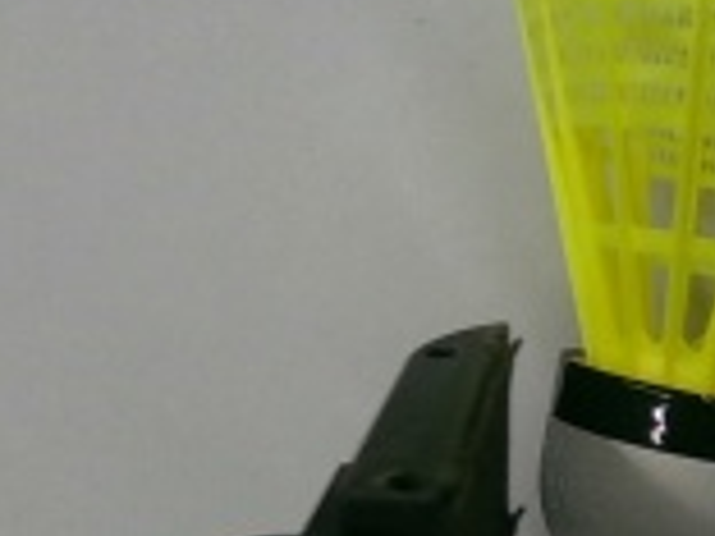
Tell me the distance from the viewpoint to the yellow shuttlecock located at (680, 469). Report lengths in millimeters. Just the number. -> 77
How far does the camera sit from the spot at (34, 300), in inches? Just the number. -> 6.1
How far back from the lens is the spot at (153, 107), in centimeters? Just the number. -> 15.7
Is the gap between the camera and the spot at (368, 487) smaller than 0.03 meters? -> No
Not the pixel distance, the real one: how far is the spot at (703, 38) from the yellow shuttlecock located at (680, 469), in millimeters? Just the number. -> 35
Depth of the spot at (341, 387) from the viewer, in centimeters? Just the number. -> 13.1
